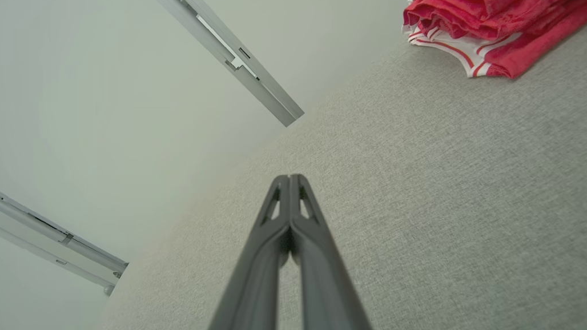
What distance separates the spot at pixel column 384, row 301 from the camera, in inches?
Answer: Around 7.6 in
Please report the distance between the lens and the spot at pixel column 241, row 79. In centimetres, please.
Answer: Around 77.6 cm
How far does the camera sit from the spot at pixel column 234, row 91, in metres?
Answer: Around 0.796 m
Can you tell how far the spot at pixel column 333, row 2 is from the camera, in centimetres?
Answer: Around 66.6 cm
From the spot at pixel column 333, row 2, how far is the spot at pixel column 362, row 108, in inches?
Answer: Around 17.4 in
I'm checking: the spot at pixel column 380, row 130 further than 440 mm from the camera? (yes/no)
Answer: No
